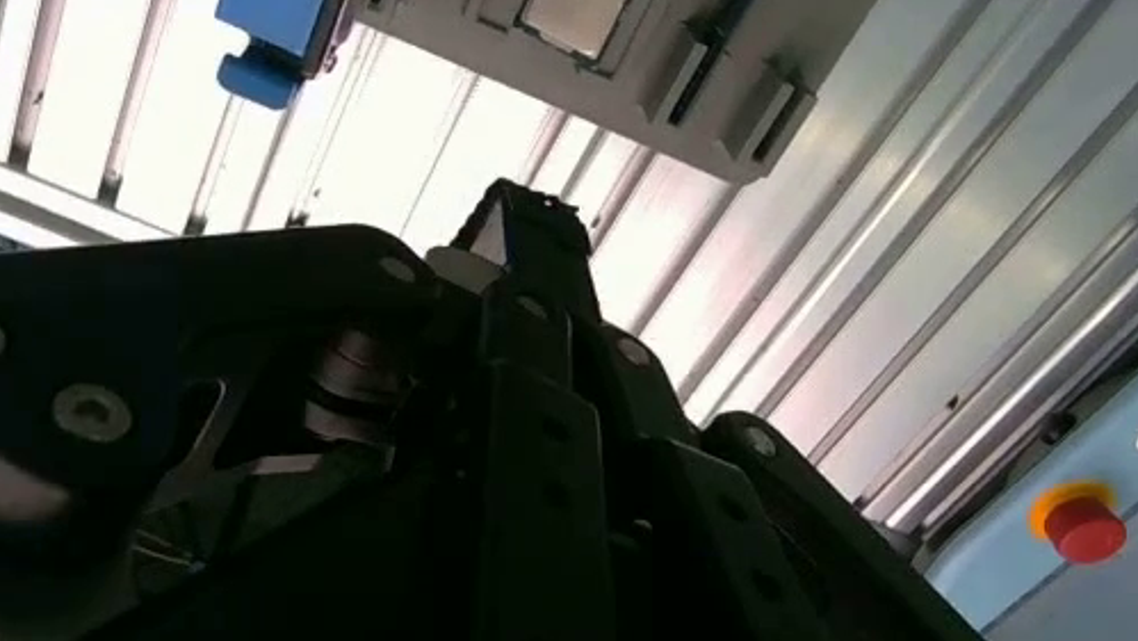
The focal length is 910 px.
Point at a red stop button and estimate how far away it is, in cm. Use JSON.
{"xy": [1086, 530], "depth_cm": 39.1}
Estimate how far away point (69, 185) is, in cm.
39.5
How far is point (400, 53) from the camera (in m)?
0.358
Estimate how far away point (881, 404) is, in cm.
43.5
